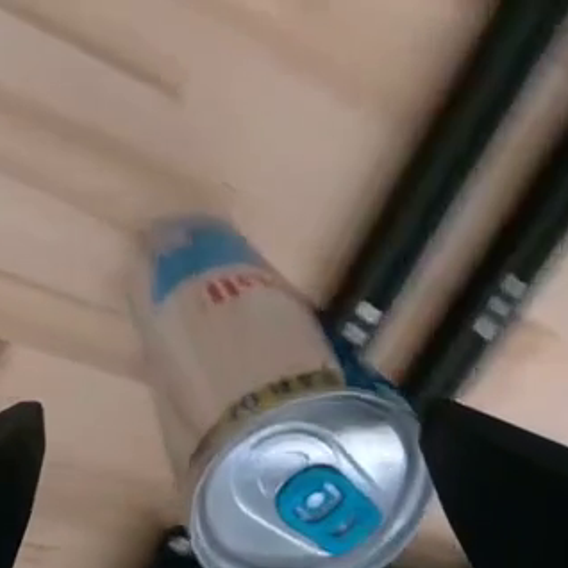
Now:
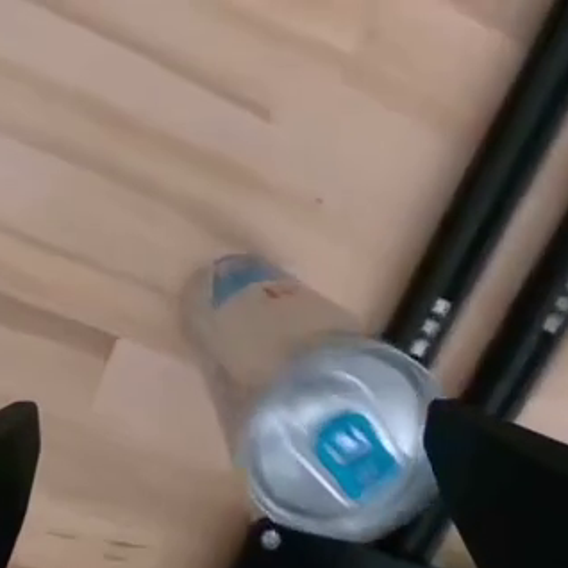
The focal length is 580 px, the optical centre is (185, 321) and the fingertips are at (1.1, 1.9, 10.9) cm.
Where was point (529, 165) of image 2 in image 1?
[478, 154]
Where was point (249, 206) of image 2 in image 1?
[154, 196]
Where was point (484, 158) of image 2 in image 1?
[428, 145]
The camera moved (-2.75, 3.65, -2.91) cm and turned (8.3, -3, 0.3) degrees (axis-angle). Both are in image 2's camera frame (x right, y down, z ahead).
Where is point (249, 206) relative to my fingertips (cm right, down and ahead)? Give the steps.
In image 1: (154, 196)
Lens distortion: small
Without the rotation = (154, 196) rotated by (-8.3, 3, -0.3) degrees = (184, 282)
Disparity in y = 282 - 206 = 76 px
Pixels from centre = 282 - 321 = -39 px
Depth = (focal length × move down - pixels from centre × move ahead) / disparity = (580 × 3.65 - (-39) × (-2.91)) / 76 = (2117 - 113.49) / 76 = 2003.51 / 76 = 26.4 cm
Right of the camera = (x - centre x) × depth / focal length = (249 - 185) × 26.4 / 580 = 2.9 cm
Down from the camera = (y - centre y) × depth / focal length = (206 - 321) × 26.4 / 580 = -5.2 cm
From the fingertips = (right, down, depth) - fingertips = (2.9, -5.2, 26.4) - (1.1, 1.9, 10.9) = (1.8, -7.1, 15.5) cm
Between the fingers? no
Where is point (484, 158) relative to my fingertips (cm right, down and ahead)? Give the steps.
In image 1: (428, 145)
Lens distortion: small
Without the rotation = (428, 145) rotated by (-8.3, 3, -0.3) degrees = (455, 229)
Disparity in y = 229 - 158 = 71 px
Pixels from centre = 229 - 321 = -92 px
Depth = (focal length × move down - pixels from centre × move ahead) / disparity = (580 × 3.65 - (-92) × (-2.91)) / 71 = (2117 - 267.72) / 71 = 1849.28 / 71 = 26.0 cm
Right of the camera ≈ 13.5 cm
Down from the camera ≈ -7.4 cm
From the fingertips = (right, down, depth) - fingertips = (13.5, -7.4, 26.0) - (1.1, 1.9, 10.9) = (12.4, -9.3, 15.1) cm
Between the fingers? no
